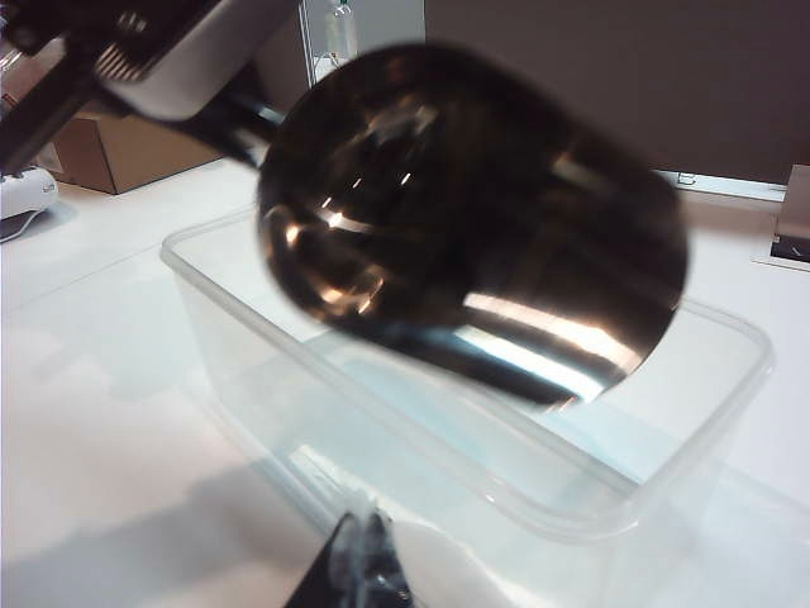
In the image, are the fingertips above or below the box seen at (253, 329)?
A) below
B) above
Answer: A) below
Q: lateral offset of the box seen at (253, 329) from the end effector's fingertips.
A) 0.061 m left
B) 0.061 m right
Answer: A) 0.061 m left
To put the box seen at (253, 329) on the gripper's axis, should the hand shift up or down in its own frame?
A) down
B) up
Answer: A) down
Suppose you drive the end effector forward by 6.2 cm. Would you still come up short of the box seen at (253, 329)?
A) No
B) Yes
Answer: B) Yes
